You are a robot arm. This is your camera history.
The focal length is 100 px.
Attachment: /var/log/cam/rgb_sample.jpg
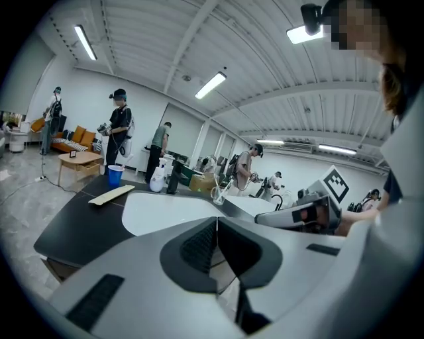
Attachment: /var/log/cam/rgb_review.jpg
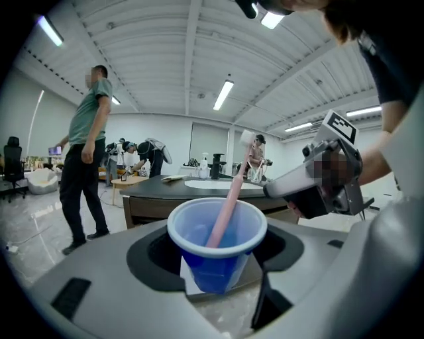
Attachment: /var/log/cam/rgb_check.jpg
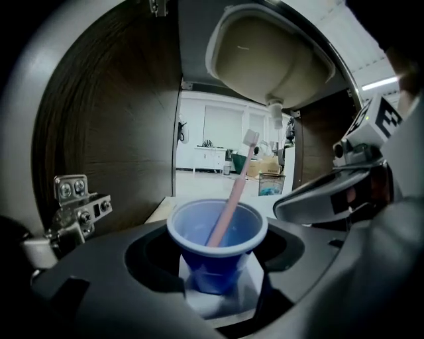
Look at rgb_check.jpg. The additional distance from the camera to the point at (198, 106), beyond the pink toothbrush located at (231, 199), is three hundred thirty-seven centimetres.
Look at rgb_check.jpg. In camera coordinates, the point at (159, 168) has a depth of twenty-three centimetres.
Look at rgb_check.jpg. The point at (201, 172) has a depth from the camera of three hundred thirty-two centimetres.
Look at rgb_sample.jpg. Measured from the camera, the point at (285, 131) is two hundred ninety-eight centimetres away.
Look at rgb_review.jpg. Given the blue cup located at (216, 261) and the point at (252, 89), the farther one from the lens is the point at (252, 89).
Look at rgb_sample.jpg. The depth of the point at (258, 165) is five hundred seven centimetres.
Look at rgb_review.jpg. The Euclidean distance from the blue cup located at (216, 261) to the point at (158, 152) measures two hundred twenty-three centimetres.
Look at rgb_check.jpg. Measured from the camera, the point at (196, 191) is one hundred thirteen centimetres away.
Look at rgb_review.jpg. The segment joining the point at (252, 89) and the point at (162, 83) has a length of two hundred thirty-six centimetres.
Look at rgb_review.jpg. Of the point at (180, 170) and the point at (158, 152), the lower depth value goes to the point at (158, 152).
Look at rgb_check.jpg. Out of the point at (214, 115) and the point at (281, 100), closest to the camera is the point at (281, 100).
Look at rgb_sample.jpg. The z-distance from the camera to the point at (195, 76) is one hundred eighty-six centimetres.
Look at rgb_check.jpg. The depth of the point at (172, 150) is thirty-seven centimetres.
